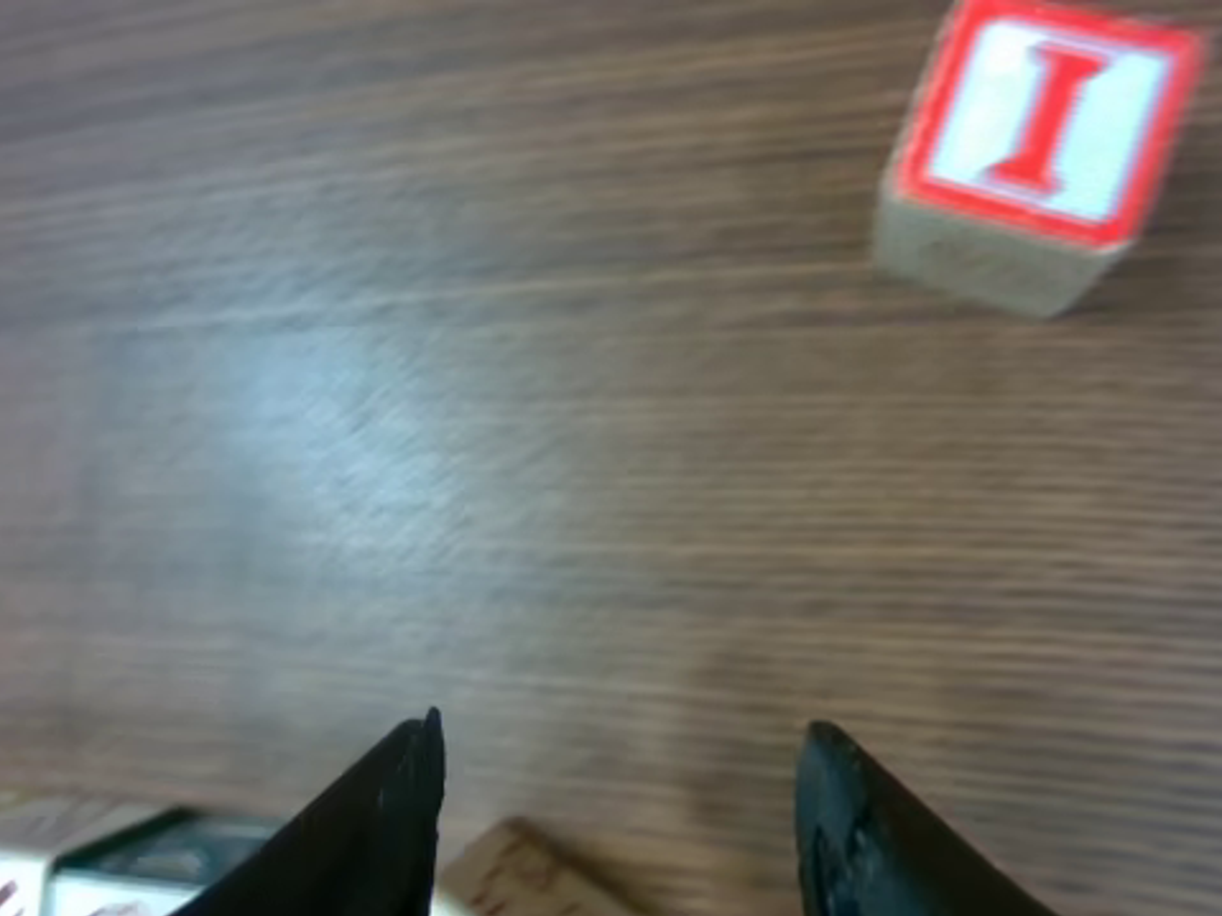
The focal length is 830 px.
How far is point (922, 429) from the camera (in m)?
0.134
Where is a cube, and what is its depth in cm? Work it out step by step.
Position in the image: (1026, 169)
Edges: (914, 107), (1157, 193)
Size in pixels = sqrt((1157 - 914)**2 + (193 - 107)**2) = 258 px
Real size ~ 3.2 cm
Distance = focal length * real size / size in pixels = 830 * 3.2 / 258 = 10.3 cm
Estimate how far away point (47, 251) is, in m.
0.181
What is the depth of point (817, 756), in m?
0.088
